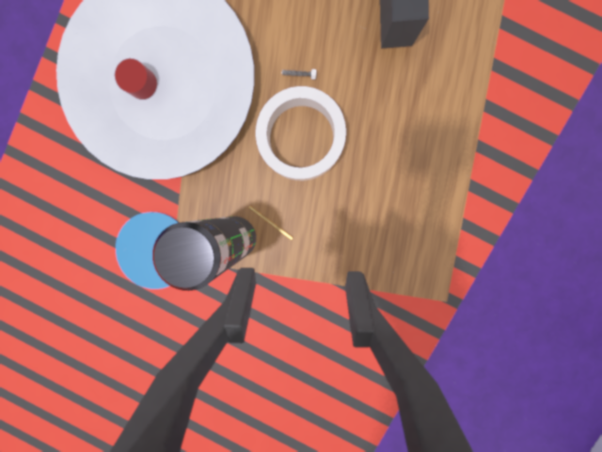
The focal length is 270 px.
[request] Give the distance from the end effector fingertips to the coaster seen at column 140, row 247. No need to be exact. Spell it out.
[reply] Eleven inches
[request] How far must the end effector move forward until its tips are level with the can? No need to be exact. Spell it out.
[reply] Two inches
[request] Fingertips to the driver bit, what's the distance? No need to be exact. Spell it out.
[reply] Eight inches
[request] What's nearer the fingertips, the cap seen at column 135, row 79 or the roll of tape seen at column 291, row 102?
[reply] The roll of tape
[request] Tell me which is closer to the gripper: the plate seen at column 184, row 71 or the bolt.
[reply] The bolt
